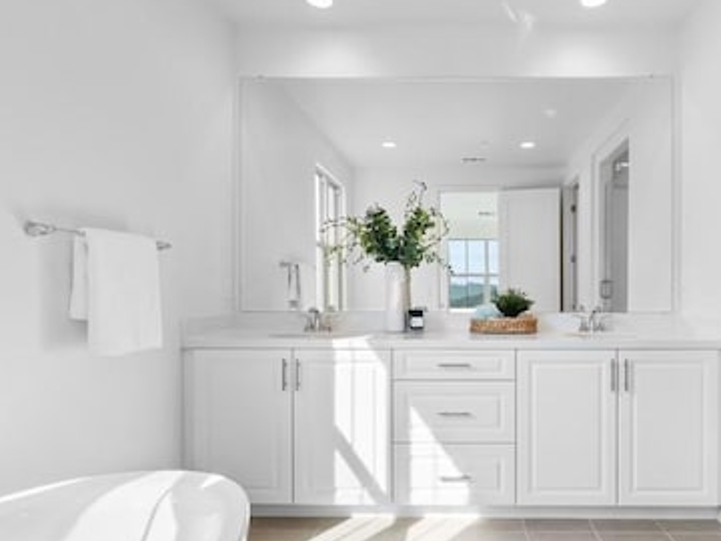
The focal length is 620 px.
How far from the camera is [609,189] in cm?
306

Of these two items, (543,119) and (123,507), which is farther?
(543,119)

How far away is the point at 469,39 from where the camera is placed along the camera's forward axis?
316cm

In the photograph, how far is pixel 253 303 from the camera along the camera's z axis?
336 centimetres

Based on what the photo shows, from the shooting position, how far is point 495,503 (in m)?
2.66

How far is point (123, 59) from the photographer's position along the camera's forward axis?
7.88 ft

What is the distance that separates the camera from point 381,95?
3276 millimetres

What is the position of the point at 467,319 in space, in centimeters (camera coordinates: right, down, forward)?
(58, 26, 321)

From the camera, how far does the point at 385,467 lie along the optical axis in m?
2.74

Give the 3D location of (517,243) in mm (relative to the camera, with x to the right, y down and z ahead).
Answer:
(827, -141, 3137)

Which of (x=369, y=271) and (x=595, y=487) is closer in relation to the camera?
(x=595, y=487)

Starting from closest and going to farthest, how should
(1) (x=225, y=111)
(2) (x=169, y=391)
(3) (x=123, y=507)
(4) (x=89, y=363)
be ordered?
(3) (x=123, y=507), (4) (x=89, y=363), (2) (x=169, y=391), (1) (x=225, y=111)

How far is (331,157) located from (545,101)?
3.82ft

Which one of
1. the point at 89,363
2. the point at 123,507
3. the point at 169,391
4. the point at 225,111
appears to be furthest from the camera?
the point at 225,111

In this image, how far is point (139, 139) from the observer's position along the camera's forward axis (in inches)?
98.2

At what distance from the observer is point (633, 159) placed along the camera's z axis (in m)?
3.04

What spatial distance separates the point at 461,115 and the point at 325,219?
0.90 metres

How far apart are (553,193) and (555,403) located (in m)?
1.11

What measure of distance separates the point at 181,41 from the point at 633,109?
2.17 metres

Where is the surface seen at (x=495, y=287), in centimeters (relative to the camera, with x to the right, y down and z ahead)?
(72, 9, 317)

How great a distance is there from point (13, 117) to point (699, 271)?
8.90ft

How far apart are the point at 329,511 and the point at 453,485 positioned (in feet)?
1.93

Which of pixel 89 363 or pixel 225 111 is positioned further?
pixel 225 111
